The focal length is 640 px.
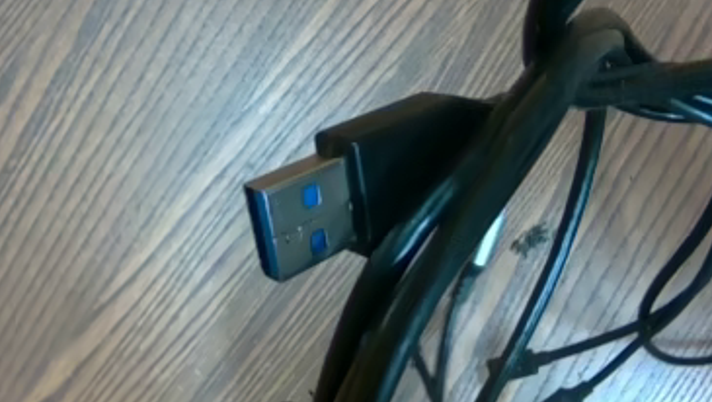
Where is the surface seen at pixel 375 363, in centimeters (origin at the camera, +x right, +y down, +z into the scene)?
(0.2, 1.8, 7.1)

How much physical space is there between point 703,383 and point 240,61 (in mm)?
317

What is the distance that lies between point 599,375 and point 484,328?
70 mm

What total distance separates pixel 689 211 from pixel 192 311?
285 millimetres

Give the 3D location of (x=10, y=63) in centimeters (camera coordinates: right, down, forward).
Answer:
(-19.3, -7.7, 34.6)

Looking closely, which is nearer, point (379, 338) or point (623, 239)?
point (379, 338)

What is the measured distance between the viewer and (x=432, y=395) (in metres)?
0.352

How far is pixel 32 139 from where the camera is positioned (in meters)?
0.345

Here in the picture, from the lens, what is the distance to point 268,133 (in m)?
0.353

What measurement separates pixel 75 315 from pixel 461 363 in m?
0.216

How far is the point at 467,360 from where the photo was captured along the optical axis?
354 millimetres

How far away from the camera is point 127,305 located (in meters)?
0.344

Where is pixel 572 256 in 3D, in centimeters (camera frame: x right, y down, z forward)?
(12.1, 3.1, 36.0)

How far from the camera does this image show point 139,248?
346 mm

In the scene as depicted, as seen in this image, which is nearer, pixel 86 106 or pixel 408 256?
pixel 408 256

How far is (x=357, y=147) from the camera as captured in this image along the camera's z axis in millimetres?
79

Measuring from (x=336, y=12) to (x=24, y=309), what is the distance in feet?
0.785

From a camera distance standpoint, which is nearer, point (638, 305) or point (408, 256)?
point (408, 256)

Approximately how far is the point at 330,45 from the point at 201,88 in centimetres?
7.6

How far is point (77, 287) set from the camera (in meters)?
0.343

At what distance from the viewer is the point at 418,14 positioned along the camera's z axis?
14.18 inches
